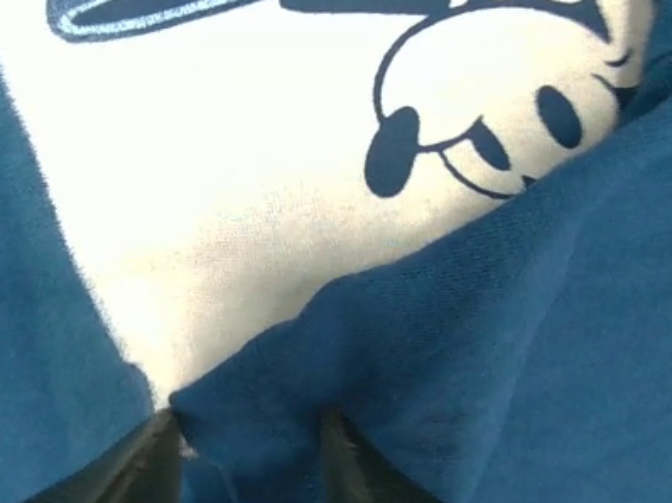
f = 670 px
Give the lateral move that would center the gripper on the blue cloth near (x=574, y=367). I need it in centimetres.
right: 7.0 centimetres

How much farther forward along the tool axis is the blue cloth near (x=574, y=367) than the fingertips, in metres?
0.006 metres

